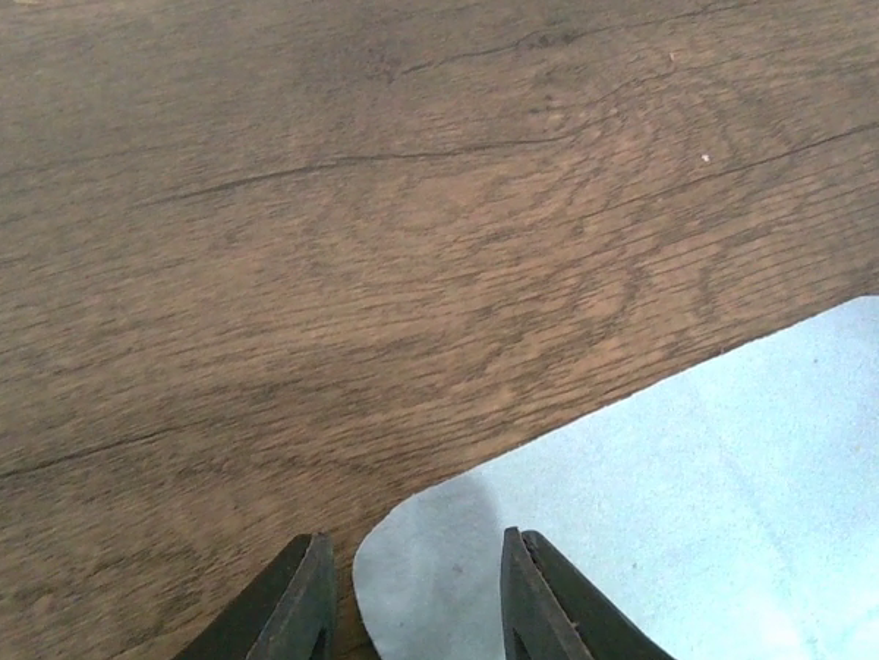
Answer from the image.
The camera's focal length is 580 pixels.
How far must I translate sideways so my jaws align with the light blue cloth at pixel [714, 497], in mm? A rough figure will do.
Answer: Probably 57 mm right.
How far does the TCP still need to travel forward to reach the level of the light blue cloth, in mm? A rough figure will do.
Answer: 17 mm in the pointing direction.
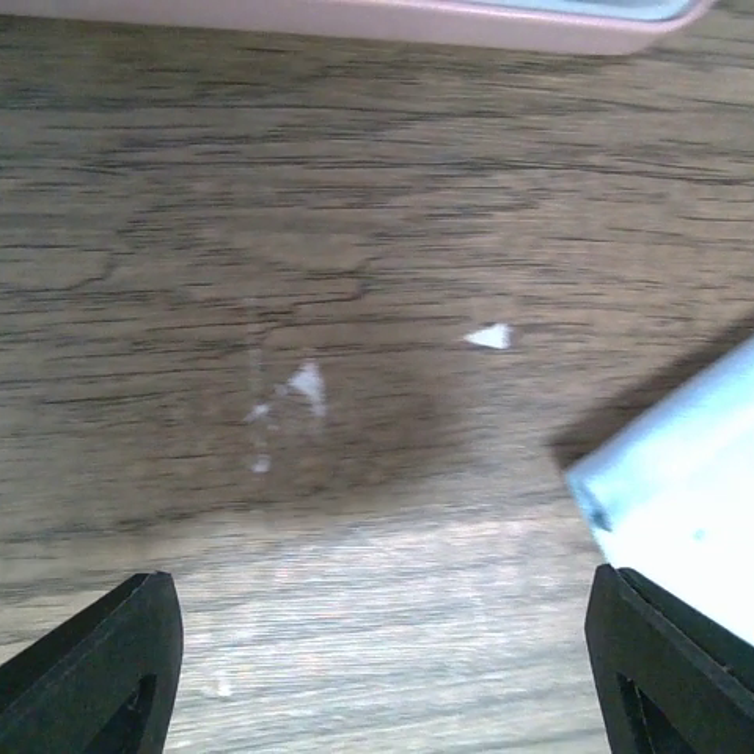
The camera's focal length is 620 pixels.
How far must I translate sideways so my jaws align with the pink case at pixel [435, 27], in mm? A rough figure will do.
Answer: Probably 9 mm right.
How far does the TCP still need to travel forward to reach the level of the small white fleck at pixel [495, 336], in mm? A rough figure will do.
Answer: 44 mm in the pointing direction.
